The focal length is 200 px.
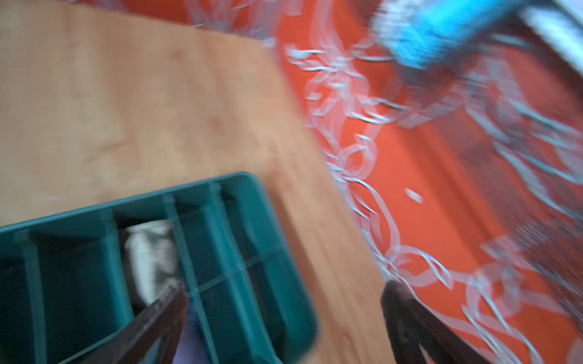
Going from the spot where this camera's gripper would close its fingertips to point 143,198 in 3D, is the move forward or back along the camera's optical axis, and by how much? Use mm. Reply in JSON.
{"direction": "forward", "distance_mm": 144}

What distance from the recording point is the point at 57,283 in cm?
23.3

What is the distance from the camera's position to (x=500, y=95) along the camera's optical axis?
28.4 centimetres

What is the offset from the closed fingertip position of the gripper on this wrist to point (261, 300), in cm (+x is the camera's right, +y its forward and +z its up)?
(-3.7, 23.0, -13.5)

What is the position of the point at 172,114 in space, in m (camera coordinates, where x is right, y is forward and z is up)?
(-0.225, 0.405, 0.115)

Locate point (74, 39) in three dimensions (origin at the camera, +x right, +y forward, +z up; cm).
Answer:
(-39.9, 38.5, 24.4)

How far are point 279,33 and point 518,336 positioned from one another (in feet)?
2.664

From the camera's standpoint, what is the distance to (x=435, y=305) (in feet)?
1.335

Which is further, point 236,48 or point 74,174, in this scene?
point 236,48

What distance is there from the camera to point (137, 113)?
0.374 metres

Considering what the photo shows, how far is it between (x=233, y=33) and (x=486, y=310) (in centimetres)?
87.0

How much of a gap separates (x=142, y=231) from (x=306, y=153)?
38.5cm

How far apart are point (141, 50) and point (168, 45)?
0.064 metres

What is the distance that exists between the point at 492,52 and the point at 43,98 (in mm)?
668

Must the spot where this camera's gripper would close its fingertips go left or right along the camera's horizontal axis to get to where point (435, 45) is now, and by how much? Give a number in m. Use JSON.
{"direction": "right", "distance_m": 0.174}

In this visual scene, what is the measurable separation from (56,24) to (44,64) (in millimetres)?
103

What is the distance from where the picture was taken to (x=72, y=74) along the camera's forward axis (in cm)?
35.4

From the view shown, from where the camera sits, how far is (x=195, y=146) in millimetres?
396

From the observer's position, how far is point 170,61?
46.7cm

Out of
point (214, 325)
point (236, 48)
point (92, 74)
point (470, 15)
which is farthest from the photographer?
point (236, 48)

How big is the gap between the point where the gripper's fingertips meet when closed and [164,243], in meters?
0.216

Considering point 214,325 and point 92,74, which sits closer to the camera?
point 214,325

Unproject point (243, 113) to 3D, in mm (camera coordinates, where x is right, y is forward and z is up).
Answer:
(-102, 494, 142)

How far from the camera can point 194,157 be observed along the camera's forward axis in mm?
385

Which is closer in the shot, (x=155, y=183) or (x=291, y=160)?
(x=155, y=183)

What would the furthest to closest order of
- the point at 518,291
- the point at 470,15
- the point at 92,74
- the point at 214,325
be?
the point at 92,74
the point at 518,291
the point at 214,325
the point at 470,15

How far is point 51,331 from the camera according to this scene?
21.1cm
